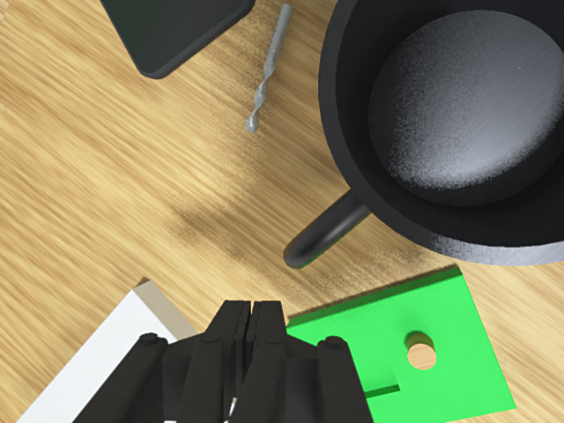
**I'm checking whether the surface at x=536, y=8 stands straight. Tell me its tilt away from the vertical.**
2 deg

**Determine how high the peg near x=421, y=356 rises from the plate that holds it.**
1.1 centimetres

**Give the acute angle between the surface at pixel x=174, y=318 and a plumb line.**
0 deg

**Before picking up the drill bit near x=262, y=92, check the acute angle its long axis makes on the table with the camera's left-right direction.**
71 deg

